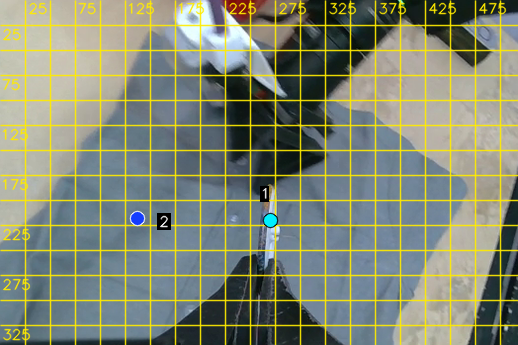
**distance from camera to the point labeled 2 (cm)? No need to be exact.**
roughly 36 centimeters

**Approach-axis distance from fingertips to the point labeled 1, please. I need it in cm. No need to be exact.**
roughly 1 centimeter

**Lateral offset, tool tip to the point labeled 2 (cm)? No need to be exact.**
left: 13 centimeters

